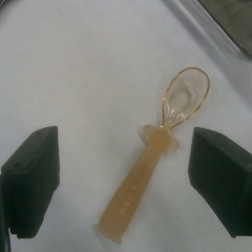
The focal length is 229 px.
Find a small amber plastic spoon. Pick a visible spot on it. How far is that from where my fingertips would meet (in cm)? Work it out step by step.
Where the fingertips would meet: pixel (121, 139), depth ≈ 11.2 cm
Small amber plastic spoon: pixel (153, 157), depth ≈ 15.4 cm
Ahead = object depth − fingertip depth = 15.4 − 11.2 = 4.2 cm
Right of the fingertips ≈ 2.5 cm
Down from the fingertips ≈ 1.5 cm
Total distance = √(ahead² + right² + down²) = √(4.2² + 2.5² + 1.5²) = 5.1 cm
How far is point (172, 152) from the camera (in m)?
0.166
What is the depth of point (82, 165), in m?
0.165
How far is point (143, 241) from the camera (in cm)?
15.5
